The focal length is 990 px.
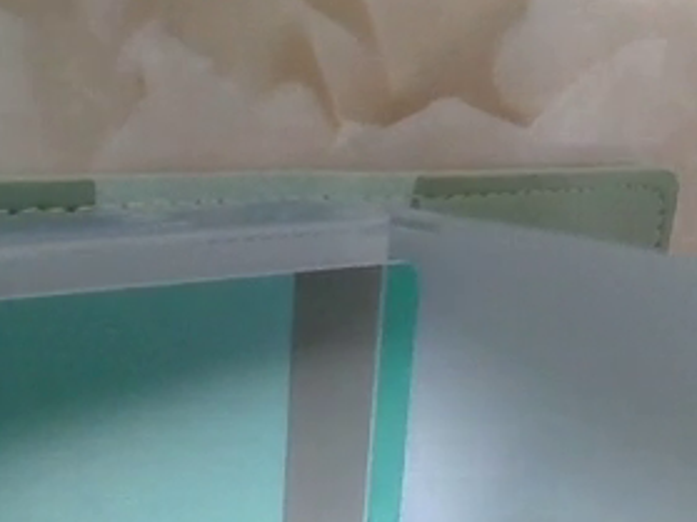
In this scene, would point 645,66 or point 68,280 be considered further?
point 645,66

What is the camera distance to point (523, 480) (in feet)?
0.370

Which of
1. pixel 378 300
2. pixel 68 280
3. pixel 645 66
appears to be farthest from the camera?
pixel 645 66

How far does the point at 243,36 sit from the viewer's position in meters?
0.114

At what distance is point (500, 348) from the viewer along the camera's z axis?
111 mm

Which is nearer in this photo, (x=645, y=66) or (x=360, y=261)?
(x=360, y=261)

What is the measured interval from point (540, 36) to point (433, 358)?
0.054 metres

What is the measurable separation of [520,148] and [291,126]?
4.1cm

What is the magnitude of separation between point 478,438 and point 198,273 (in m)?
0.039

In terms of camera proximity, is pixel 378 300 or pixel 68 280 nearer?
pixel 68 280

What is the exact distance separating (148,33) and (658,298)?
0.060m

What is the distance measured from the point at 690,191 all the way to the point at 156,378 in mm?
111

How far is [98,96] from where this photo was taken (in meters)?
0.105

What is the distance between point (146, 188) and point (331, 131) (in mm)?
26

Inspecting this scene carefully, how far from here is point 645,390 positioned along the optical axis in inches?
4.02

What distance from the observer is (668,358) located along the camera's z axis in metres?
0.100

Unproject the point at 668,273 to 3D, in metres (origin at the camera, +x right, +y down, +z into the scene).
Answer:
(0.032, 0.001, 0.098)

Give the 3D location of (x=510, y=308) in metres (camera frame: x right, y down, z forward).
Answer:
(0.018, 0.005, 0.110)

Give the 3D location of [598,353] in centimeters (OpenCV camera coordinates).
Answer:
(2.7, 1.0, 10.4)

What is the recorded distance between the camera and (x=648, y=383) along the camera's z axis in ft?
0.334

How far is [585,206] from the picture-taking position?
0.515ft

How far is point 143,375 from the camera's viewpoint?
10.0cm

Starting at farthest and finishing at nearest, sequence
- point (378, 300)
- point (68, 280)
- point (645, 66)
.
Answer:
point (645, 66) > point (378, 300) > point (68, 280)
